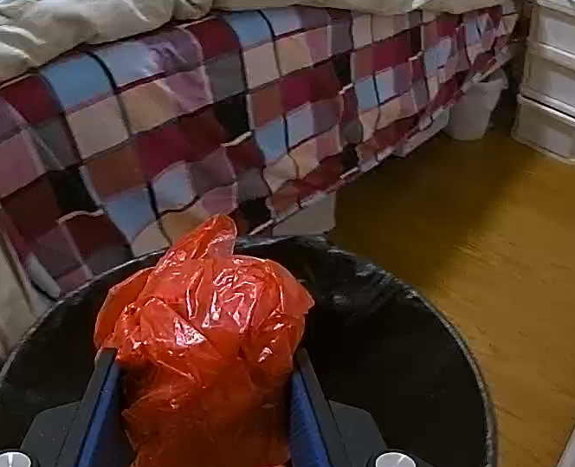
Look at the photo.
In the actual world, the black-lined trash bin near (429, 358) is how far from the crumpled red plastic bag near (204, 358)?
231 millimeters.
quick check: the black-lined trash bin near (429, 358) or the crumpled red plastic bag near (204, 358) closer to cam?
The crumpled red plastic bag.
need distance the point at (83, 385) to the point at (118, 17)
408 millimeters.
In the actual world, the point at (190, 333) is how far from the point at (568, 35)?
1683 millimeters.
